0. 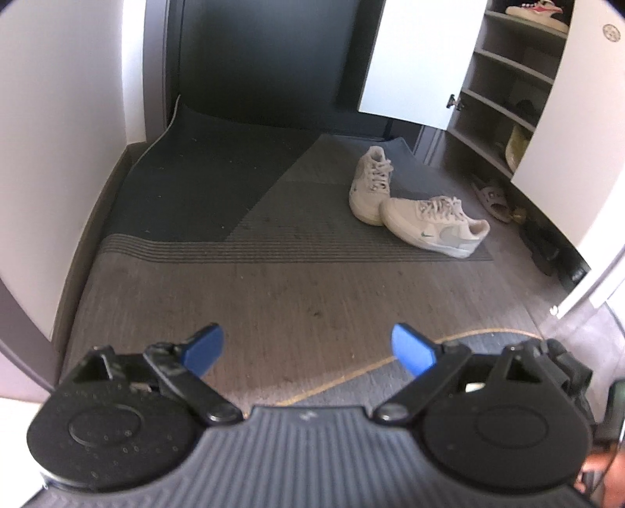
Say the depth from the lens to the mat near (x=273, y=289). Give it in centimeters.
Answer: ~50.7 cm
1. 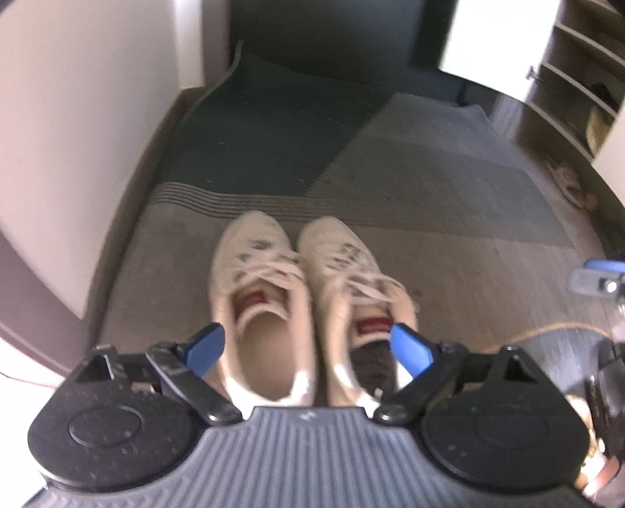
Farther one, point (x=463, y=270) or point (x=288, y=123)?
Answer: point (x=288, y=123)
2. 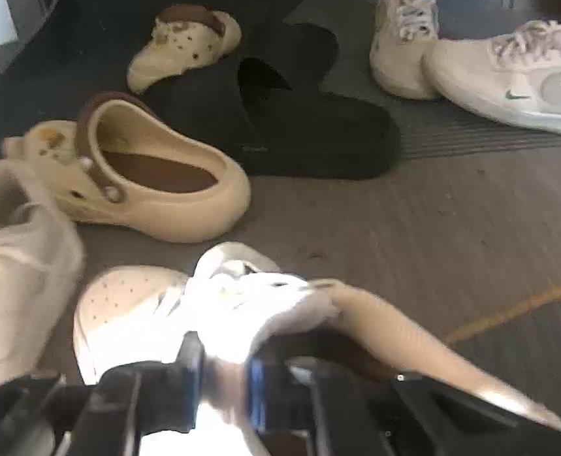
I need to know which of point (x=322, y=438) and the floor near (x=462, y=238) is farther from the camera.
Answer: the floor near (x=462, y=238)
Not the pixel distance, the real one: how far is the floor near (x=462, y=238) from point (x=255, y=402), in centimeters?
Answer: ~36.4 cm
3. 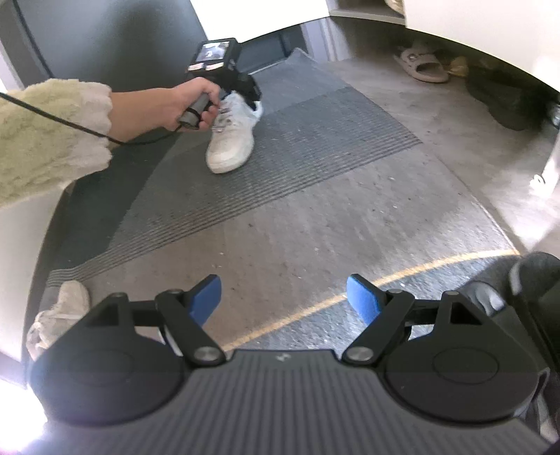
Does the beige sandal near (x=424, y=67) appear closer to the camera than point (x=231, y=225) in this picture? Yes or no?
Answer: no
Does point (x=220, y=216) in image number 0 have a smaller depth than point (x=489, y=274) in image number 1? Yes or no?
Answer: no
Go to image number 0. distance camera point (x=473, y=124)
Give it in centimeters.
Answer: ~95.4 cm
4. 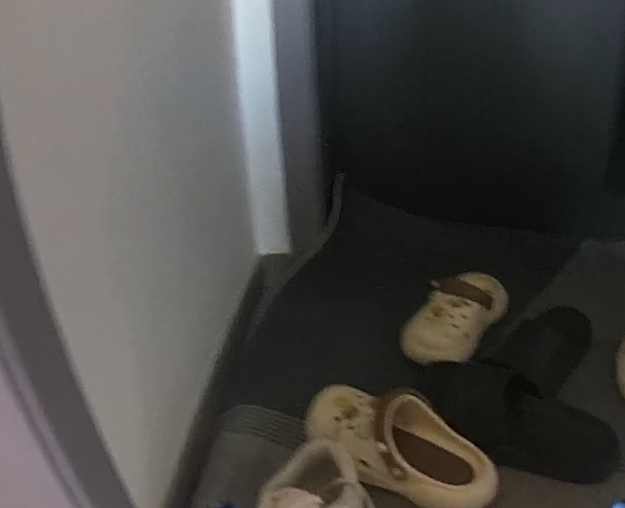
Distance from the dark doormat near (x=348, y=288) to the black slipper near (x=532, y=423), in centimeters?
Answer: ~48.6 cm
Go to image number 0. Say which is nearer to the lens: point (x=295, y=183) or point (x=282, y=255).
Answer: point (x=282, y=255)
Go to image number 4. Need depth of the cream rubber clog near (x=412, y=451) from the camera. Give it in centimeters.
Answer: ~68.2 cm
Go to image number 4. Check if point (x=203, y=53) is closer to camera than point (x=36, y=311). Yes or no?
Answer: no
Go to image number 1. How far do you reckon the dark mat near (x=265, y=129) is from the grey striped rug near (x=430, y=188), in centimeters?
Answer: ~38.7 cm
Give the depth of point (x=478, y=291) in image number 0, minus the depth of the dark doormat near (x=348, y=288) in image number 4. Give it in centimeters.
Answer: -51.2 cm
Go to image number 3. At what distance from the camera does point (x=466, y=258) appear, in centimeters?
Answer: ~26.8 cm
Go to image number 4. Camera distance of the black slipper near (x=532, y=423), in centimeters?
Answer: ~69.4 cm
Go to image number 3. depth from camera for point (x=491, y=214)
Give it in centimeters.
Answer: ~28.8 cm
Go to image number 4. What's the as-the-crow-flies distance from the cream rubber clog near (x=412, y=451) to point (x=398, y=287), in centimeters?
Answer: ~45.0 cm
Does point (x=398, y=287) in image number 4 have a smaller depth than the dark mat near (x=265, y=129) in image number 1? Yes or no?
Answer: no
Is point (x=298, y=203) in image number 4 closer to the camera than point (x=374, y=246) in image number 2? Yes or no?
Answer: no
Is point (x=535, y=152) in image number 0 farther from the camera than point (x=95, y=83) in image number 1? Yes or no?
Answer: yes
